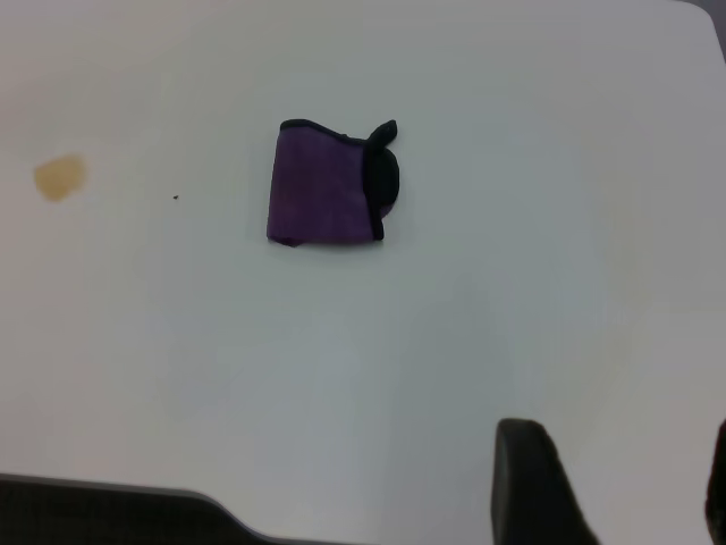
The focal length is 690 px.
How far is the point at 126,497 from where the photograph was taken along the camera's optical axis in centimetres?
45.9

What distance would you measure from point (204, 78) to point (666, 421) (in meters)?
0.504

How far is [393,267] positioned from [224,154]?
0.190 meters

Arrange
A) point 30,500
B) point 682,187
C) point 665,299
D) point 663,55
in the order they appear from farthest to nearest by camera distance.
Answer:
point 663,55, point 682,187, point 665,299, point 30,500

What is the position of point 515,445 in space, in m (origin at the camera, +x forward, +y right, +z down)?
(0.113, 0.026, 0.027)

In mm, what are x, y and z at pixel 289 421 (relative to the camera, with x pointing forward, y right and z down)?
(490, -47, 102)

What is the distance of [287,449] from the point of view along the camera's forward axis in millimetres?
480

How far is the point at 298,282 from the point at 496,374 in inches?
6.67

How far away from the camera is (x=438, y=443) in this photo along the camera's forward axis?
0.484 metres

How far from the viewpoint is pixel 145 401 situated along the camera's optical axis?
1.628ft

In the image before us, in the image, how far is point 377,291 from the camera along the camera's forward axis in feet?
1.805

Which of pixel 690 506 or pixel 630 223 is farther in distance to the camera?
pixel 630 223

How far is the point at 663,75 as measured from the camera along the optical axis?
693mm

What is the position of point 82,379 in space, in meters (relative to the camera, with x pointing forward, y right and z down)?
(0.503, -0.199, 0.074)

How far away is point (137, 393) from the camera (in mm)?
499

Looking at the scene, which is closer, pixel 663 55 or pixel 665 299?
pixel 665 299

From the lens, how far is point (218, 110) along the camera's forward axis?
65.1 cm

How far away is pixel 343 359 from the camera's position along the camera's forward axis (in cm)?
51.7

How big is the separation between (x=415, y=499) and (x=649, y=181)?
0.357m

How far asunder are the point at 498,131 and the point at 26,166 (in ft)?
1.392

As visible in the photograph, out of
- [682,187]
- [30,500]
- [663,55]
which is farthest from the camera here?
[663,55]

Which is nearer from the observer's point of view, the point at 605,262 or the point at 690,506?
the point at 690,506

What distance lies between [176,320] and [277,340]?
3.14 inches
